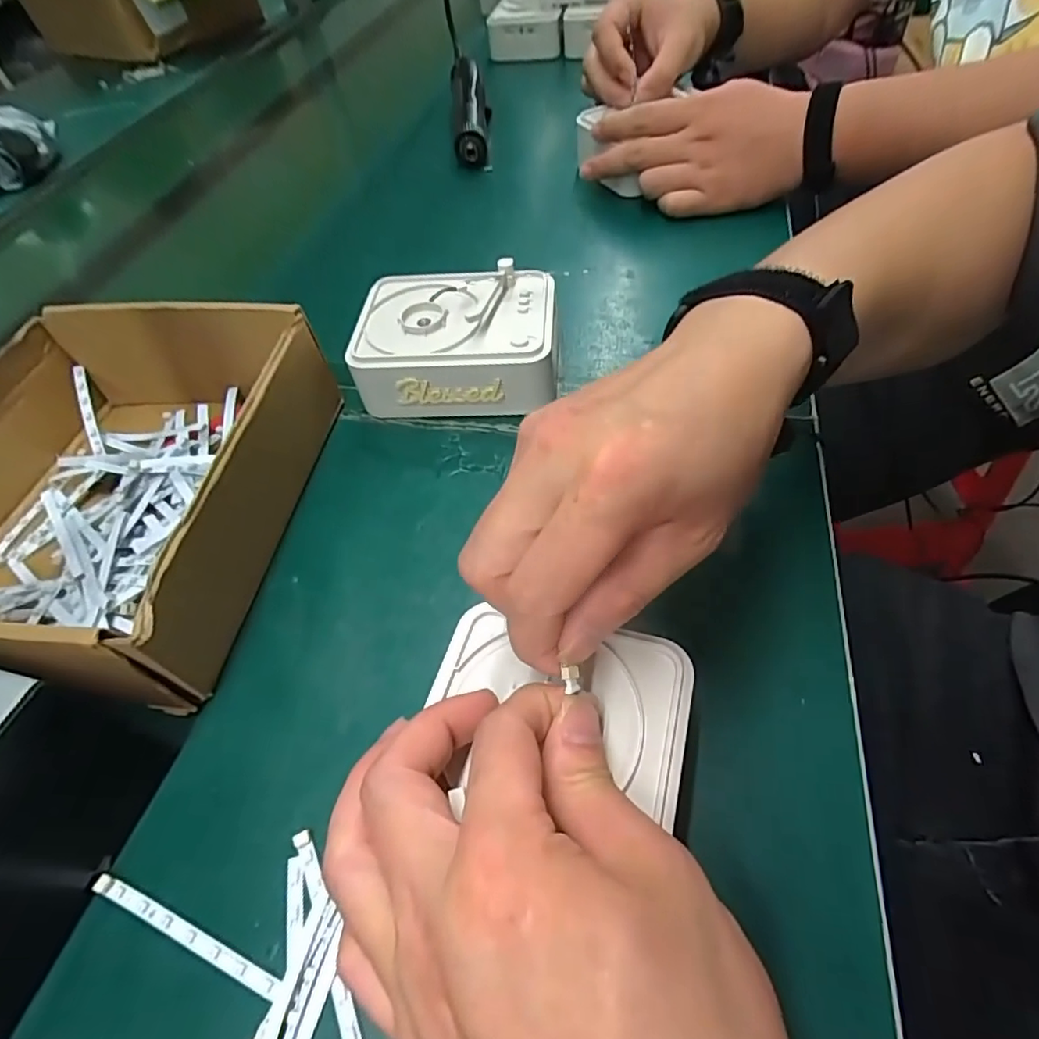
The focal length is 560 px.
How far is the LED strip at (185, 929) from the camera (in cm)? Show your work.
Endpoints: (96, 879), (277, 992)
Actual size ≈ 7.9 cm
Apparent size = √((277 - 96)² + (992 - 879)²) = 213 px
Distance from the camera = focal length × actual size / apparent size = 560 × 7.9 / 213 = 20.8 cm
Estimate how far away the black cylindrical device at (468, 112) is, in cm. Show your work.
Endpoints: (468, 57), (472, 170)
Actual size ≈ 12.6 cm
Apparent size = √((472 - 468)² + (170 - 57)²) = 113 px
Distance from the camera = focal length × actual size / apparent size = 560 × 12.6 / 113 = 62.4 cm
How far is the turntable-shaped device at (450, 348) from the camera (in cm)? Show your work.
Endpoints: (347, 346), (557, 345)
Actual size ≈ 13.8 cm
Apparent size = √((557 - 347)² + (346 - 345)²) = 210 px
Distance from the camera = focal length × actual size / apparent size = 560 × 13.8 / 210 = 36.8 cm
